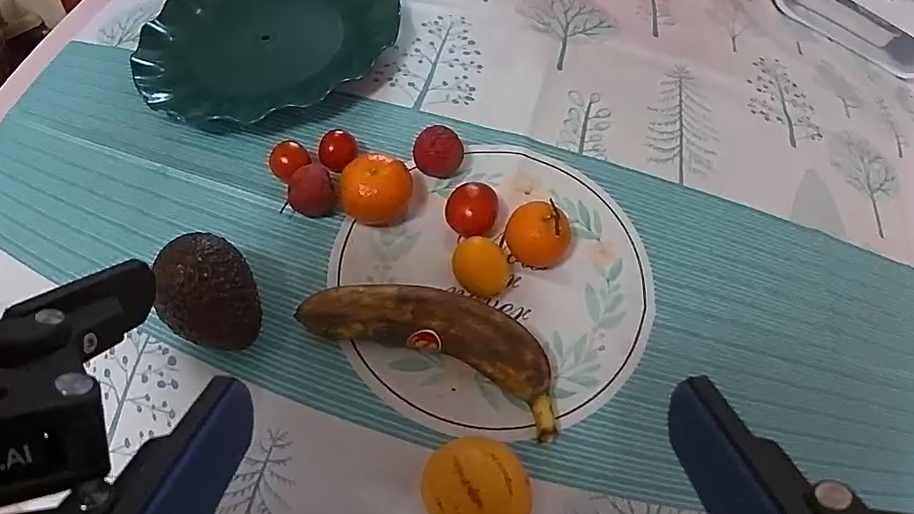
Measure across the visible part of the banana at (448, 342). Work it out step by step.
Actual size: about 12.9 cm
Endpoints: (334, 287), (549, 390)
Size in the image = sqrt((549 - 334)^2 + (390 - 287)^2) = 238 px
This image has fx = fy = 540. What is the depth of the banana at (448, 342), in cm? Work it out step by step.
Distance from the camera = focal length * actual size / size in the image = 540 * 12.9 / 238 = 29.3 cm
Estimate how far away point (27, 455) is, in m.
0.069
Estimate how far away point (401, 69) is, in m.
0.426
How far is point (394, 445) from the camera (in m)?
0.273
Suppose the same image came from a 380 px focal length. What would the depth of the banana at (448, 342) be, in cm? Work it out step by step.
Distance from the camera = focal length * actual size / size in the image = 380 * 12.9 / 238 = 20.6 cm
